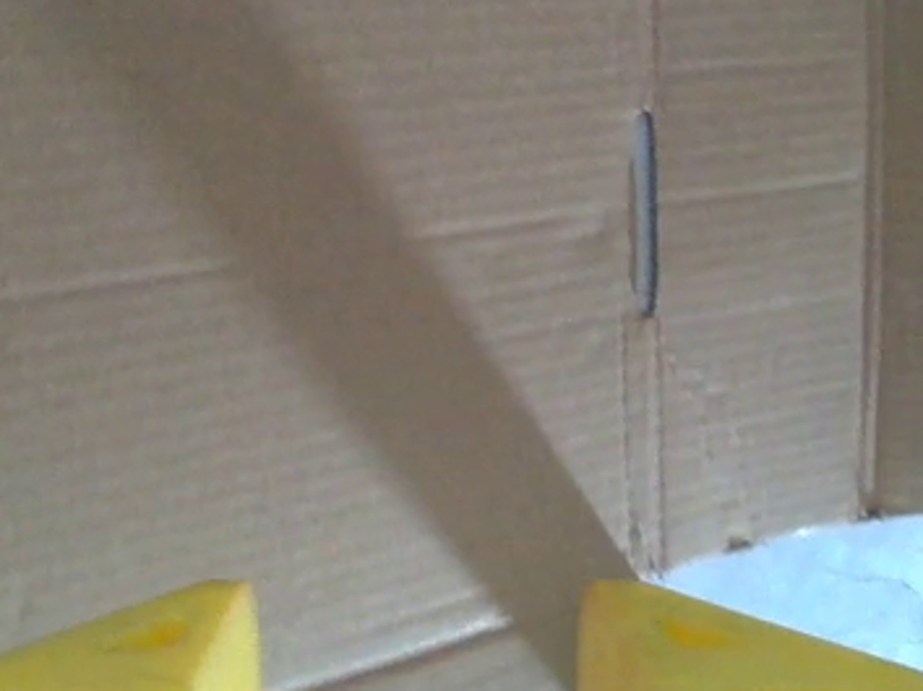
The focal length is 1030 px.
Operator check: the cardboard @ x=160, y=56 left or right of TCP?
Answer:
Relative to the gripper, the cardboard @ x=160, y=56 is on the left.
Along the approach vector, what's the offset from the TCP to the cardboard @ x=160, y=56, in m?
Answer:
The fingertips would draw even with the cardboard @ x=160, y=56 after a forward move of 0.082 metres.
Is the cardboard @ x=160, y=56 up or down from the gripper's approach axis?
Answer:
In the tool frame, the vertical direction toward the cardboard @ x=160, y=56 is up.
